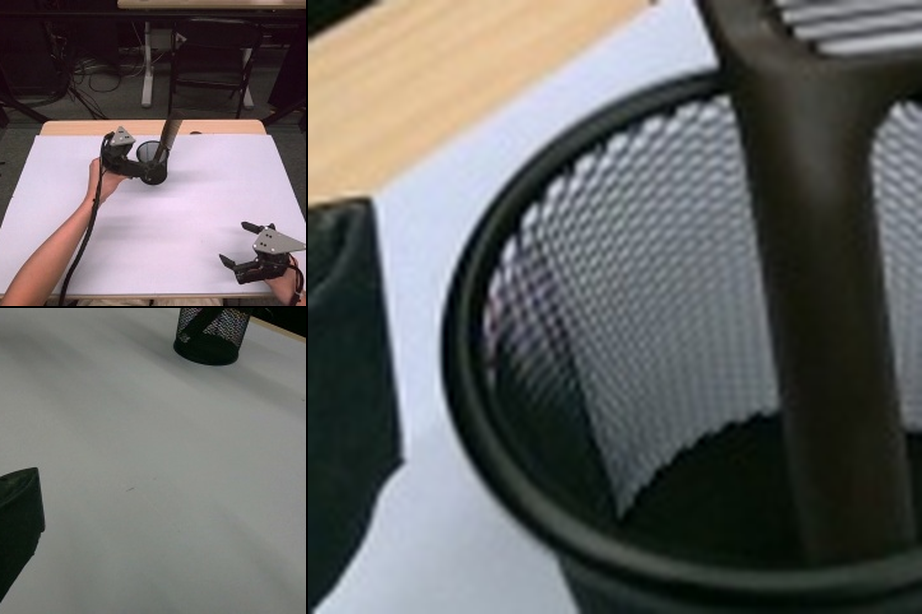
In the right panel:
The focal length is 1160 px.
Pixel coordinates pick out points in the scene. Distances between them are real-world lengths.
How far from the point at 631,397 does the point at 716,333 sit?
0.020 metres

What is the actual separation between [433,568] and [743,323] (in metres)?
0.079

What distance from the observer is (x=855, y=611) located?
0.402 feet

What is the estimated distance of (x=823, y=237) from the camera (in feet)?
0.447

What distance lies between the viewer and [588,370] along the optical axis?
0.200 m

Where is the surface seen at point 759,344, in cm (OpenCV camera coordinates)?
(2.9, 0.7, 23.1)

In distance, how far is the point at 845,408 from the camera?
14.2 centimetres

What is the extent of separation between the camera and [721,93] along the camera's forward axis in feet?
0.583

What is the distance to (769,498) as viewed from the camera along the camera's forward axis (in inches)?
9.17

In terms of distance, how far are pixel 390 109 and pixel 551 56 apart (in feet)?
0.169

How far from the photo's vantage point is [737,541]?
8.97 inches

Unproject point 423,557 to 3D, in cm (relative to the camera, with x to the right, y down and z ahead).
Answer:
(-3.7, 5.0, 24.5)

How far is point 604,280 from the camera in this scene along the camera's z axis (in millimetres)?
193

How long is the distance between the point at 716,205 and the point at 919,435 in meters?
0.073

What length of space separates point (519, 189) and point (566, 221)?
0.013 metres

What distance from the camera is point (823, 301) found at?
13.9 cm

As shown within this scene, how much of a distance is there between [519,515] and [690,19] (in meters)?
0.236

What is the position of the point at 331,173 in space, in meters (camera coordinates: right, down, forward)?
(-0.080, -0.039, 0.353)
